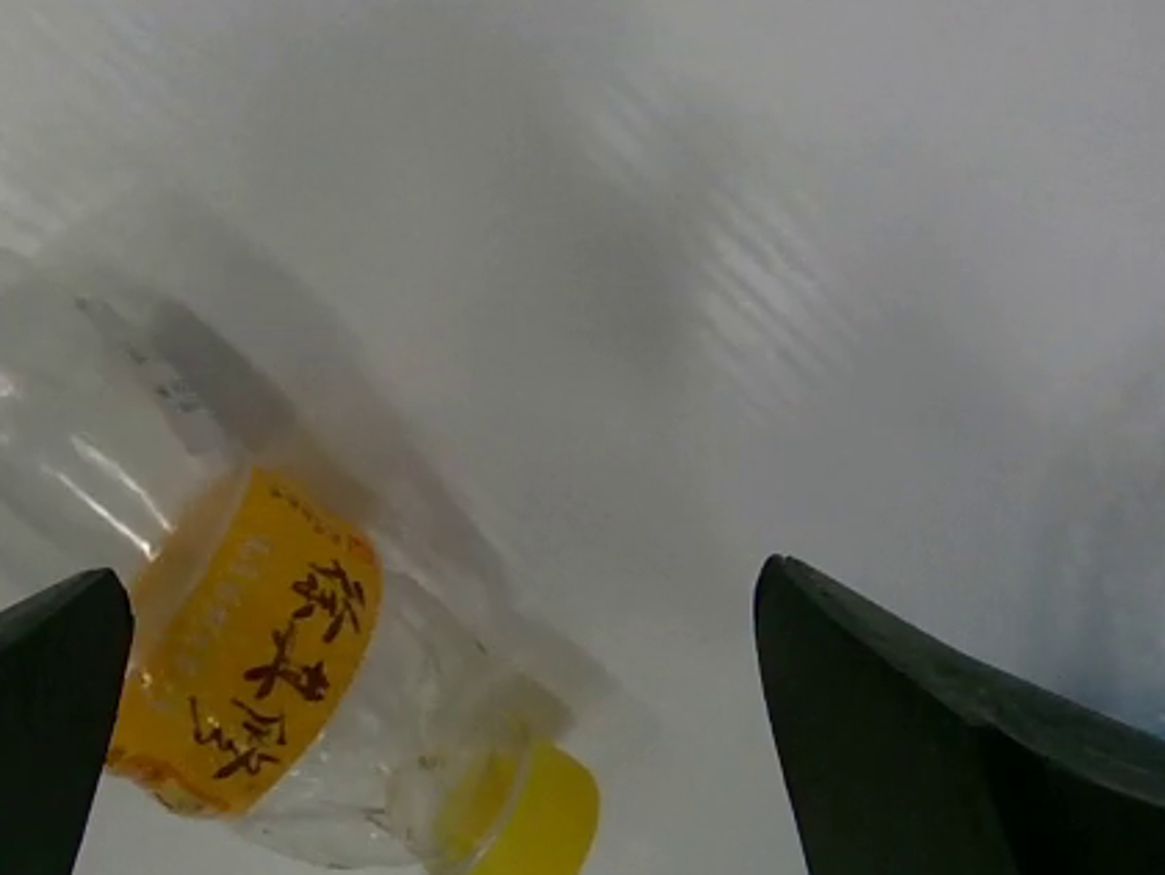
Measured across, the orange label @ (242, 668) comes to 3.5 cm.
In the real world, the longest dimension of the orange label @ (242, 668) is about 5.0 cm.
